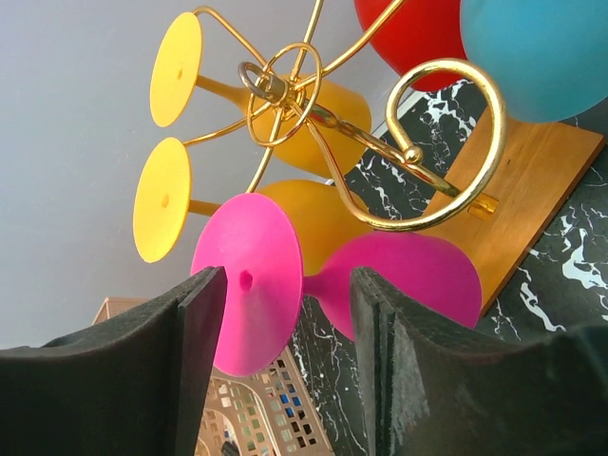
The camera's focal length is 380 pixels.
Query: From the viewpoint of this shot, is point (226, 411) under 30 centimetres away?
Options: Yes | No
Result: No
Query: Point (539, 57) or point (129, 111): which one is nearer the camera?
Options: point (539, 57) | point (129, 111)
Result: point (539, 57)
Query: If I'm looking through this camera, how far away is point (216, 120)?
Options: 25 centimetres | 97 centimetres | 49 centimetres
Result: 49 centimetres
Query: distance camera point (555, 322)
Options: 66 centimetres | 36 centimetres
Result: 36 centimetres
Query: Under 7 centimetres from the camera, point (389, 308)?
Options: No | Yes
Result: No
